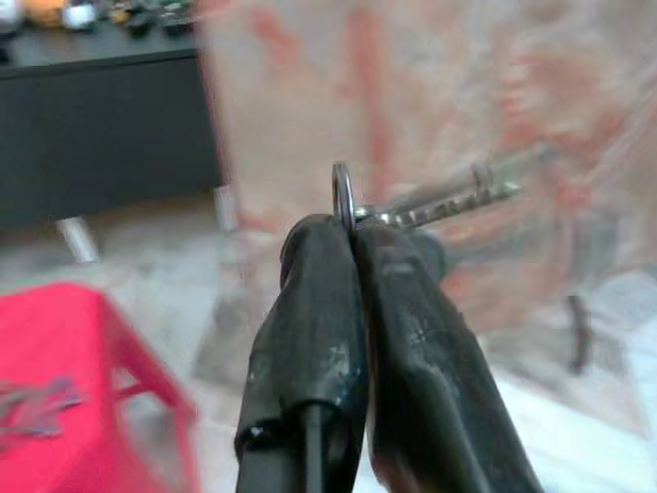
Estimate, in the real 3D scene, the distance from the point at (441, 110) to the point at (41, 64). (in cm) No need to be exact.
80
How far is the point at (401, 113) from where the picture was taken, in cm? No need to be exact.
39
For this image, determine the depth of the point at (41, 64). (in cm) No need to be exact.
80
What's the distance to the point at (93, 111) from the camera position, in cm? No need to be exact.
87
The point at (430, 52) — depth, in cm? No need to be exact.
36
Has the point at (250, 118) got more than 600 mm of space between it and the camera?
No
